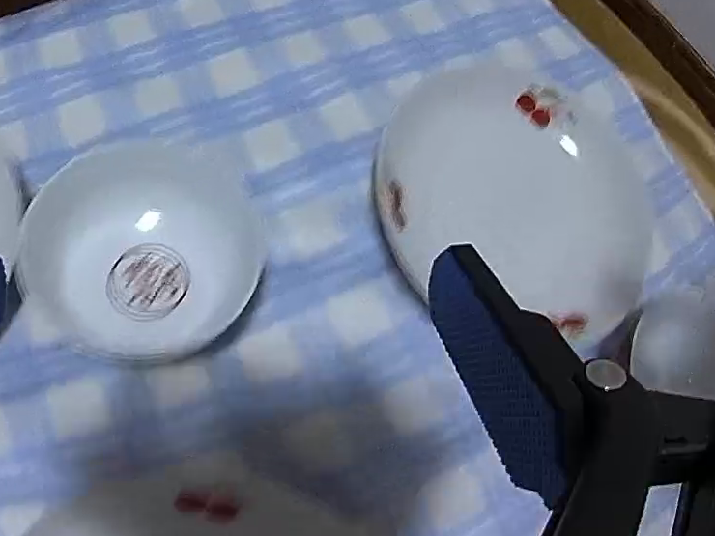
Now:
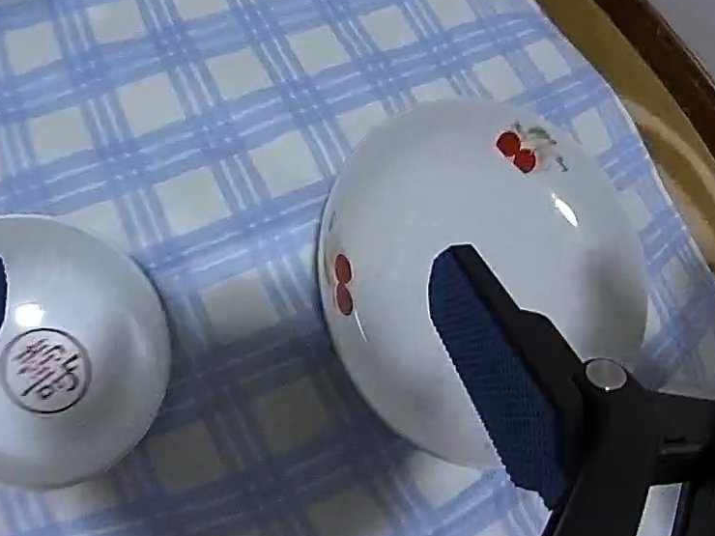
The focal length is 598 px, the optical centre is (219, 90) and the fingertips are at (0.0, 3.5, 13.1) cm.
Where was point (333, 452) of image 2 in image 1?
[396, 345]
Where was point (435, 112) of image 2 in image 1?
[462, 75]
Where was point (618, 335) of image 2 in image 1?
[627, 271]
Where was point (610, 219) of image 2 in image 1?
[617, 166]
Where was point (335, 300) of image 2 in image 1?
[391, 217]
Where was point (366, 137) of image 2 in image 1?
[407, 95]
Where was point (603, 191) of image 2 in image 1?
[610, 143]
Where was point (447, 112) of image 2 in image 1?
[472, 75]
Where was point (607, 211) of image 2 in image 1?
[614, 159]
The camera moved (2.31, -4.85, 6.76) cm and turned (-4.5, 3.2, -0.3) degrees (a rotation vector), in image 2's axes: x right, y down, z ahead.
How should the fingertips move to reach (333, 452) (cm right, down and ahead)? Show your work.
Same point in image 1: (396, 345)
Lens distortion: too large to triangulate
Estimated depth ≈ 22.2 cm
Right of the camera ≈ 5.0 cm
Down from the camera ≈ 15.8 cm
Offset = (right, down, depth) - fingertips = (5.0, 15.8, 22.2) - (0.0, 3.5, 13.1) = (5.0, 12.3, 9.1) cm
Between the fingers? no
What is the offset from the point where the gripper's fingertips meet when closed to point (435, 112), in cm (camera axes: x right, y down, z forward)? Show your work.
Same point in image 1: (462, 75)
Lens distortion: large, but it mostly cancels out here
With the camera's turn undone = (462, 75) rotated by (4.5, -3.2, 0.3) degrees = (425, 30)
Parallax in y = 30 - 112 = -82 px
Pixels from centre = 30 - 90 = -60 px
Depth = (focal length × move down - pixels from centre × move ahead) / parallax = (598 × (-4.85) - (-60) × 6.76) / (-82) = (-2900.3 - (-405.6)) / (-82) = -2494.7 / (-82) = 30.4 cm
Right of the camera ≈ 11.5 cm
Down from the camera ≈ 1.2 cm
Offset = (right, down, depth) - fingertips = (11.5, 1.2, 30.4) - (0.0, 3.5, 13.1) = (11.5, -2.3, 17.3) cm
Between the fingers? no
